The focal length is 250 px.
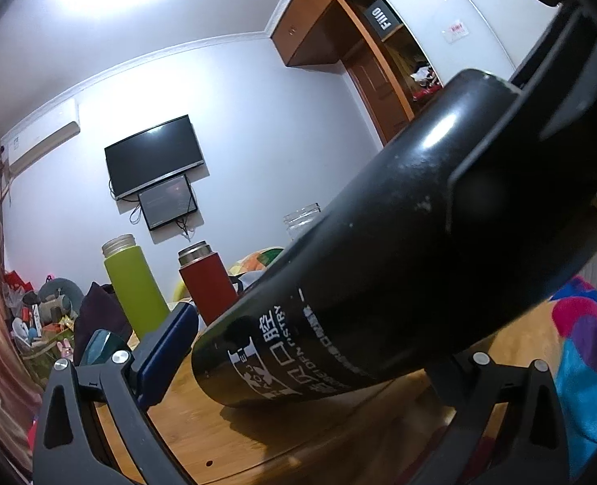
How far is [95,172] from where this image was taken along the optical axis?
1389 mm

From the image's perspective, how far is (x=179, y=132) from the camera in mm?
1607

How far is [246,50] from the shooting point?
6.075 ft

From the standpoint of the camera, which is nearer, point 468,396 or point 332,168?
point 468,396

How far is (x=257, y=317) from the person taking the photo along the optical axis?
0.084 m

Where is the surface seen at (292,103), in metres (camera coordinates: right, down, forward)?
(-0.059, -1.280, 2.034)

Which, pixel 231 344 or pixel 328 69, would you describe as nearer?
pixel 231 344

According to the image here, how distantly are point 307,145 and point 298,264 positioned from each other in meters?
2.196

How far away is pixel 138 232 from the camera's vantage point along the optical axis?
5.107 ft

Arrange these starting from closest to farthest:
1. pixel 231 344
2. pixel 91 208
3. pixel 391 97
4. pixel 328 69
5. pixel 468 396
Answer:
1. pixel 468 396
2. pixel 231 344
3. pixel 91 208
4. pixel 391 97
5. pixel 328 69

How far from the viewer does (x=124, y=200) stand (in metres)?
1.505

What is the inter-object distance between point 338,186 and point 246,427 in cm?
221.0

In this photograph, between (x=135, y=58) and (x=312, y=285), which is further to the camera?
(x=135, y=58)

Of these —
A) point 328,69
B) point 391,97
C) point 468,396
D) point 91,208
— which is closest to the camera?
point 468,396

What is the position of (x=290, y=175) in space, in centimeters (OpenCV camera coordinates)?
(-6.8, -55.8, 202.3)

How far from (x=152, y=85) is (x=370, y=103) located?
83.25 inches

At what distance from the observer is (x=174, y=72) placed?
1.596 meters

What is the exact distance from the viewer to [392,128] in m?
2.143

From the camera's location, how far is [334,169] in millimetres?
2192

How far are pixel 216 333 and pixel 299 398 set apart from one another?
0.165 feet

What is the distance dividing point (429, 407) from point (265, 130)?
84.25 inches

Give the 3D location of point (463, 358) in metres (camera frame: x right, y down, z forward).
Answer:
(0.054, 0.039, 0.062)
